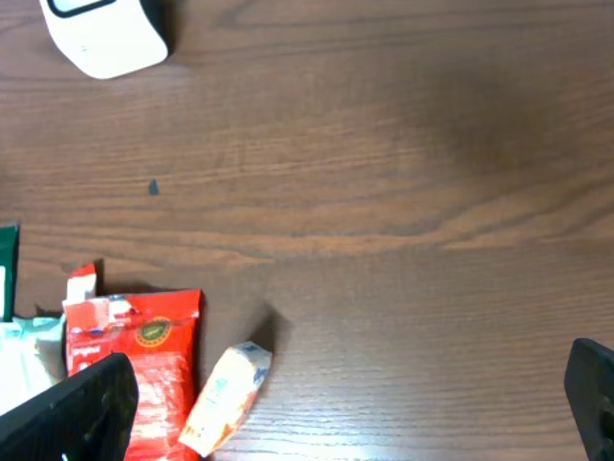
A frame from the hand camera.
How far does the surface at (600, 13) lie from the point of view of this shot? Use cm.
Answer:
It's about 34.3 centimetres away.
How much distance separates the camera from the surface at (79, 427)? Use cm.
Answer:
Around 8.0 centimetres.
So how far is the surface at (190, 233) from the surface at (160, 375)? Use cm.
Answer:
About 12.2 centimetres.
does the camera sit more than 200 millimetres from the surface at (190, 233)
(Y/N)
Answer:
Y
